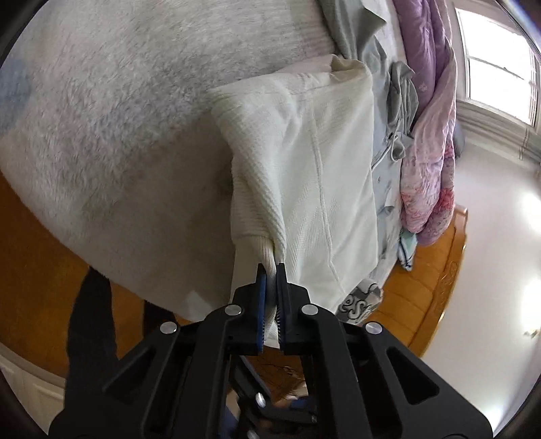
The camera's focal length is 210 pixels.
**Question:** depth of the cream sweater at 304,176
[m]
**Answer:** 0.184

**Question:** Work out how far the cream sweater at 304,176 is from the spot at 382,111. [m]
**Answer:** 0.325

**Question:** Say whether the spot at 382,111 sits closer to the lens than the point at 325,48 does.
**Answer:** no

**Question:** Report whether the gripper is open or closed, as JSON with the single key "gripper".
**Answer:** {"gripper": "closed"}

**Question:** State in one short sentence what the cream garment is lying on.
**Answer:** The cream garment is lying on a grey fabric-like surface.

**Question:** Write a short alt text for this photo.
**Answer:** Black gripper at a cream garment

